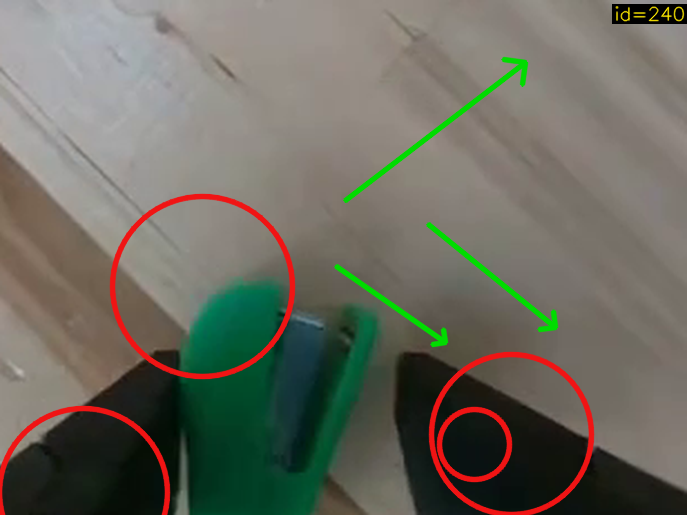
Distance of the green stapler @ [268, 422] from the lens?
9.3 cm
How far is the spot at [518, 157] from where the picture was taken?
11.1 cm
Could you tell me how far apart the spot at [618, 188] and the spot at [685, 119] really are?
1.3 cm
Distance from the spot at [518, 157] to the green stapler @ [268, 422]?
5.3 cm
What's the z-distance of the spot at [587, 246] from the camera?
11.2 cm
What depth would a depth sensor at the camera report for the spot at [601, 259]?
11.2 cm
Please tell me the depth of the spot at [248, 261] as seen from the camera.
10.8 cm
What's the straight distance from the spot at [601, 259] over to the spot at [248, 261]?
5.2 cm
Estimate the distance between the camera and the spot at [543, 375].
11.2 cm
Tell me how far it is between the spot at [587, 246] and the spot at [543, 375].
2.0 cm
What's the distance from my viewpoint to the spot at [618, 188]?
11.2 cm
